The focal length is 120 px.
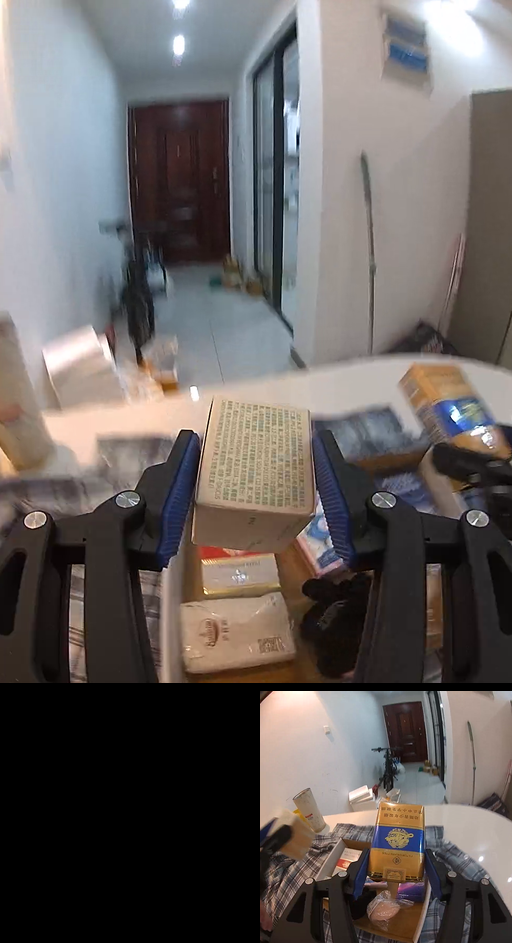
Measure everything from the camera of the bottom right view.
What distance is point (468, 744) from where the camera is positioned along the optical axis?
0.851 metres

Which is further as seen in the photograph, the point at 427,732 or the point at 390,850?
the point at 427,732

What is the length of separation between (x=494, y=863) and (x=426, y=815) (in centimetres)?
26.4

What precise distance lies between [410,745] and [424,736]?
0.534 meters

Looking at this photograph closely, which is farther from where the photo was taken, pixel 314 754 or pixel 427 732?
pixel 427 732

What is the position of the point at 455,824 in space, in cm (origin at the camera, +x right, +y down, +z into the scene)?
(21.0, 2.4, 31.8)

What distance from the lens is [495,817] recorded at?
293 mm

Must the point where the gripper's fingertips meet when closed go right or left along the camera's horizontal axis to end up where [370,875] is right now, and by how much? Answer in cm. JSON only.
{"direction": "left", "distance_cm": 2.6}

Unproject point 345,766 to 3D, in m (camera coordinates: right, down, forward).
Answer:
(-0.504, -0.619, 1.306)

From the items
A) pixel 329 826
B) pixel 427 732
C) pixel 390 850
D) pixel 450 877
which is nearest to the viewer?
pixel 450 877

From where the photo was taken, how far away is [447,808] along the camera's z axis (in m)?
0.387

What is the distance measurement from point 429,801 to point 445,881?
182.1 cm

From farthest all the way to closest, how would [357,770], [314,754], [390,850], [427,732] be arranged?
[427,732] → [357,770] → [314,754] → [390,850]

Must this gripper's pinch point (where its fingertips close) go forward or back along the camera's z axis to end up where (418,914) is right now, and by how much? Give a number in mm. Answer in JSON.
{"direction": "forward", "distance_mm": 28}

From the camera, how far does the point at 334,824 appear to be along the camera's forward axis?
1.440 ft

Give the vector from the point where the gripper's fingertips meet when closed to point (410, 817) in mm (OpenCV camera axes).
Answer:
(16, -39, 2)

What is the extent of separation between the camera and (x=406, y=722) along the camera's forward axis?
2.761 m

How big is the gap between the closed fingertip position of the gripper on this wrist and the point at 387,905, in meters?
0.102

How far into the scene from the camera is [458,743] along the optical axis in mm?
897

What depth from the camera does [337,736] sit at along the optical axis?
1058mm

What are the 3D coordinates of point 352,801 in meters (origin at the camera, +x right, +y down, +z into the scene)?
(-0.380, -0.179, 1.326)

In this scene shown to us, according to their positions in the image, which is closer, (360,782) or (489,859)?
(489,859)

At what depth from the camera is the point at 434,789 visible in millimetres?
1988

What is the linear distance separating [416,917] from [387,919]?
0.182 feet

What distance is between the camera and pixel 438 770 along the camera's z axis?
231.1cm

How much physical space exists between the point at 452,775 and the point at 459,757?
9.16 inches

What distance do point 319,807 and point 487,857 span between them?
1.140 meters
